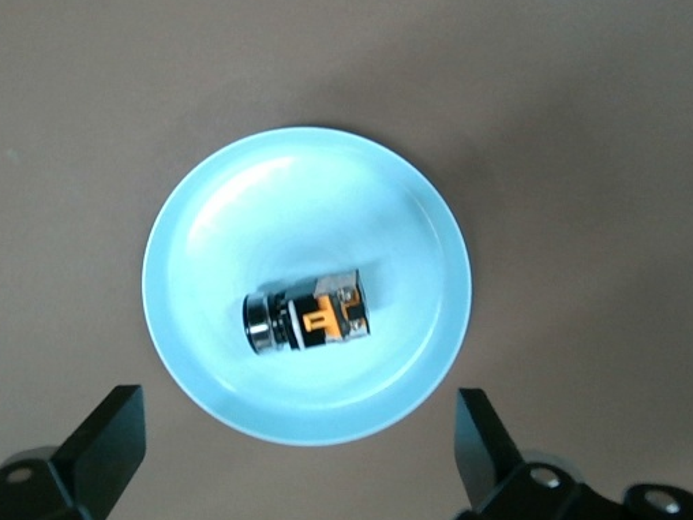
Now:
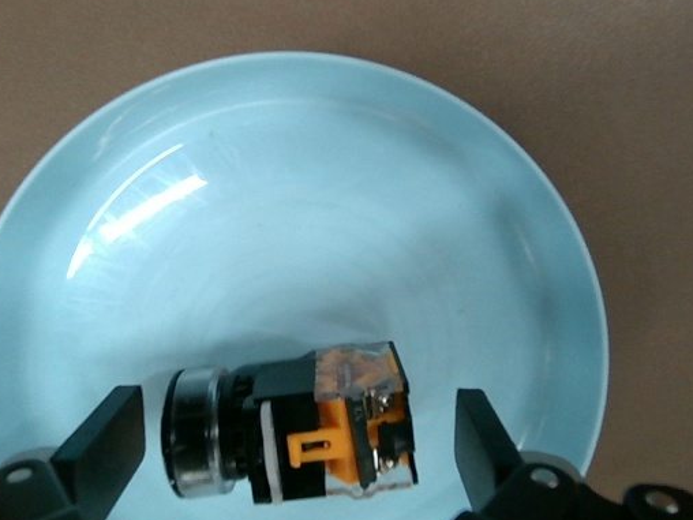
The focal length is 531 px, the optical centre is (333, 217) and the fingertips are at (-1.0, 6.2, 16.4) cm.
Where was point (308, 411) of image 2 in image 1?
[311, 303]
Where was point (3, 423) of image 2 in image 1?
[164, 330]
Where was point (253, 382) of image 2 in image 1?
[284, 294]
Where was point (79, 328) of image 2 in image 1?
[194, 280]
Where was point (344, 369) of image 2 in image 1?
[331, 283]
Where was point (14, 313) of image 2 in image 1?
[162, 275]
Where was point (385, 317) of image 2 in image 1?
[353, 257]
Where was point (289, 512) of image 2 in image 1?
[309, 353]
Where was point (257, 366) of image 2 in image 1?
[286, 288]
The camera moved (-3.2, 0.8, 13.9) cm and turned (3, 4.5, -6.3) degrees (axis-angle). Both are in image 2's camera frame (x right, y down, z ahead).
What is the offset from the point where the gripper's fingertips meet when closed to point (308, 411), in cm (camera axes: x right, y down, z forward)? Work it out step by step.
In image 1: (311, 303)
Lens distortion: small
With the camera's turn undone = (311, 303) rotated by (-3, -4.5, 6.3) degrees = (258, 327)
Disparity in y = 327 - 411 = -84 px
Pixels from centre = 327 - 217 = 110 px
Depth = (focal length * move down - pixels from centre * move ahead) / disparity = (531 * 0.8 - 110 * 13.9) / (-84) = (424.8 - 1529) / (-84) = -1104.2 / (-84) = 13.1 cm
Right of the camera = (x - centre x) * depth / focal length = (308 - 333) * 13.1 / 531 = -0.6 cm
Down from the camera = (y - centre y) * depth / focal length = (411 - 217) * 13.1 / 531 = 4.8 cm
From the fingertips = (right, down, depth) - fingertips = (-0.6, 4.8, 13.1) - (-1.0, 6.2, 16.4) = (0.4, -1.4, -3.3) cm
Would closing now pinch that exact spot? maybe
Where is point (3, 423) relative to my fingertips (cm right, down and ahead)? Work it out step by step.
In image 1: (164, 330)
Lens distortion: small
With the camera's turn undone = (164, 330) rotated by (-3, -4.5, 6.3) degrees = (101, 341)
Disparity in x = 101 - 3 = 98 px
Pixels from centre = 101 - 333 = -232 px
Depth = (focal length * move right - pixels from centre * move ahead) / disparity = (531 * (-3.2) - (-232) * 13.9) / 98 = (-1699.2 - (-3224.8)) / 98 = 1525.6 / 98 = 15.6 cm
Right of the camera: about -9.9 cm
Down from the camera: about 6.1 cm
From the fingertips = (right, down, depth) - fingertips = (-9.9, 6.1, 15.6) - (-1.0, 6.2, 16.4) = (-8.9, -0.1, -0.8) cm
Would closing now pinch that exact spot? no
